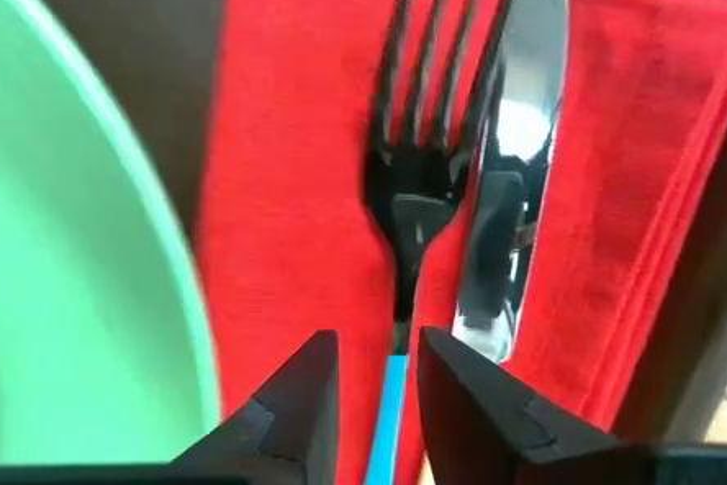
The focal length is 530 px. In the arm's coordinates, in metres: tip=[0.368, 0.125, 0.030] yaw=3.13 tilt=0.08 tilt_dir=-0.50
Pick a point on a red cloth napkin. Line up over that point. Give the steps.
Red cloth napkin: pixel (293, 264)
Where the gripper would land: (373, 289)
Offset right in the image ≈ -0.021 m
Offset up in the image ≈ 0.007 m
Image right, in the arm's axes = (cos(yaw), sin(yaw)) = (cos(3.13), sin(3.13)) = (-1.000, 0.012)
Image up, in the arm's axes = (-sin(yaw), cos(yaw)) = (-0.012, -1.000)
Move = offset right × image right + offset up × image up = -0.021 × (-1.000, 0.012) + 0.007 × (-0.012, -1.000) = (0.021, -0.007) m
Target = tip + move = (0.368, 0.125) + (0.021, -0.007) = (0.389, 0.118) m
Length of the move = √(0.021² + (-0.007)²) = 0.022 m
Already lined up (within 0.02 m)? 0.022 ≥ 0.02, so no
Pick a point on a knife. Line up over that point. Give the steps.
Knife: pixel (523, 126)
Where the gripper would land: (373, 289)
Offset right in the image ≈ 0.035 m
Offset up in the image ≈ 0.041 m
Image right, in the arm's axes = (cos(yaw), sin(yaw)) = (cos(3.13), sin(3.13)) = (-1.000, 0.012)
Image up, in the arm's axes = (-sin(yaw), cos(yaw)) = (-0.012, -1.000)
Move = offset right × image right + offset up × image up = 0.035 × (-1.000, 0.012) + 0.041 × (-0.012, -1.000) = (-0.035, -0.041) m
Target = tip + move = (0.368, 0.125) + (-0.035, -0.041) = (0.333, 0.084) m
Length of the move = √((-0.035)² + (-0.041)²) = 0.054 m
Already lined up (within 0.02 m)? 0.054 ≥ 0.02, so no
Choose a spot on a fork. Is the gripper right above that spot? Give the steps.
Fork: pixel (418, 164)
Where the gripper would land: (373, 289)
Offset right in the image ≈ 0.010 m
Offset up in the image ≈ 0.033 m
Image right, in the arm's axes = (cos(yaw), sin(yaw)) = (cos(3.13), sin(3.13)) = (-1.000, 0.012)
Image up, in the arm's axes = (-sin(yaw), cos(yaw)) = (-0.012, -1.000)
Move = offset right × image right + offset up × image up = 0.010 × (-1.000, 0.012) + 0.033 × (-0.012, -1.000) = (-0.010, -0.033) m
Target = tip + move = (0.368, 0.125) + (-0.010, -0.033) = (0.358, 0.092) m
Length of the move = √((-0.010)² + (-0.033)²) = 0.034 m
Lined up (within 0.02 m)? 0.034 ≥ 0.02, so no
